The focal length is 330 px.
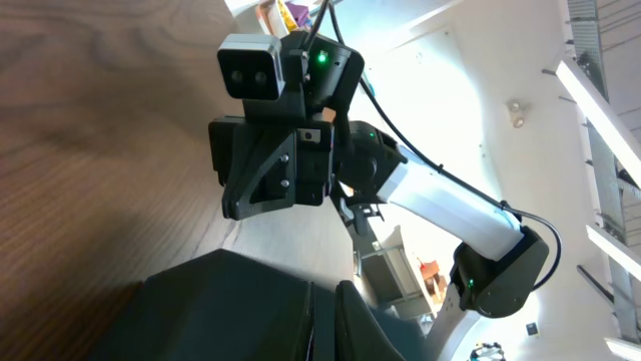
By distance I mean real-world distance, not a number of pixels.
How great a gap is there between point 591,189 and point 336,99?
486.5cm

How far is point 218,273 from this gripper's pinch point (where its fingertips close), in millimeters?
158

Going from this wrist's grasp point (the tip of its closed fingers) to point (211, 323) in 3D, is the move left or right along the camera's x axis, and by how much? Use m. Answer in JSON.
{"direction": "left", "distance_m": 0.069}

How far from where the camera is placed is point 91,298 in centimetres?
23.6

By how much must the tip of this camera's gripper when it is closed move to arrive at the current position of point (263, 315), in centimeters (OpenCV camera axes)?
(-3.8, 5.3, 11.5)

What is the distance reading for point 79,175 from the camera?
264 millimetres

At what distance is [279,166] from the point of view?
0.824 feet

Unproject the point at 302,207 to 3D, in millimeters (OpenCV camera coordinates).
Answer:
(-47, 60, 757)

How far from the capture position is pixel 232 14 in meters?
0.815

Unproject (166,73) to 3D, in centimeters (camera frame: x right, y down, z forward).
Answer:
(-21.3, -14.6, 44.0)

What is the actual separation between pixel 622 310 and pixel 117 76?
5.749 m

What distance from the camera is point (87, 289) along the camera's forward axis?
23.6 cm

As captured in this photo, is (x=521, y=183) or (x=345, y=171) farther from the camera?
(x=521, y=183)

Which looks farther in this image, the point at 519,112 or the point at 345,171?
the point at 519,112

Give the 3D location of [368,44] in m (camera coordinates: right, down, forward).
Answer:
(0.498, -1.522, 3.622)

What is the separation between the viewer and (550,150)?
3.895 metres

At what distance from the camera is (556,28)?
3453mm

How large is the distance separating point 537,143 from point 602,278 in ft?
6.758

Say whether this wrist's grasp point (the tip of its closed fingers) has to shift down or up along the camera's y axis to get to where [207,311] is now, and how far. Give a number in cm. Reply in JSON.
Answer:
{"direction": "down", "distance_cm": 5.0}

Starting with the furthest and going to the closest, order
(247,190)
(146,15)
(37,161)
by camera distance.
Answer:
(146,15)
(37,161)
(247,190)

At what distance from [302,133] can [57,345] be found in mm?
218

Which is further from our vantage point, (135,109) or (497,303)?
(497,303)

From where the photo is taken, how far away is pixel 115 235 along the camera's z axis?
27.5 cm

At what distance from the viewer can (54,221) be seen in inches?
9.16

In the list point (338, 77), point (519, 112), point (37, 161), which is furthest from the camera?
point (519, 112)

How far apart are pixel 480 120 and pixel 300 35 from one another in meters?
4.173

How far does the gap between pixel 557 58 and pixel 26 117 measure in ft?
14.872
